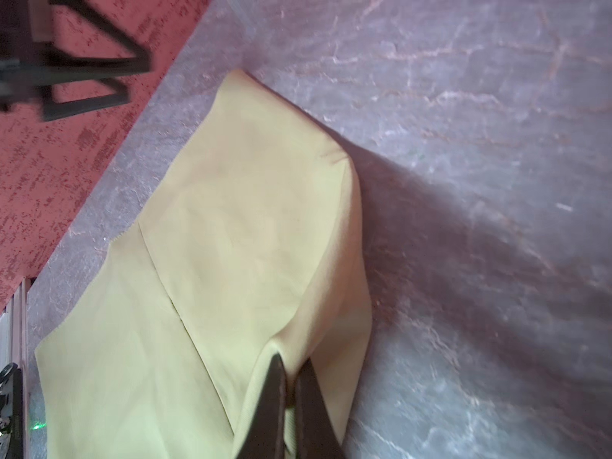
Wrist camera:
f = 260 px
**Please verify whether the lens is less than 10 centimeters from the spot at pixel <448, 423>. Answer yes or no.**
No

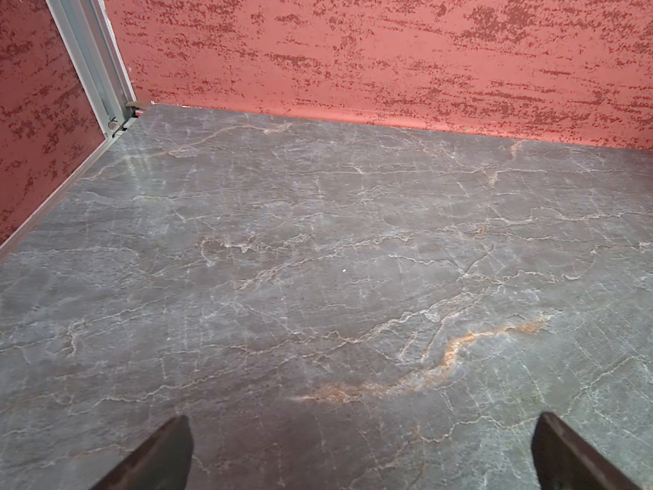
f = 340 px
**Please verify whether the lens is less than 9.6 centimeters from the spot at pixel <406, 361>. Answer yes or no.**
No

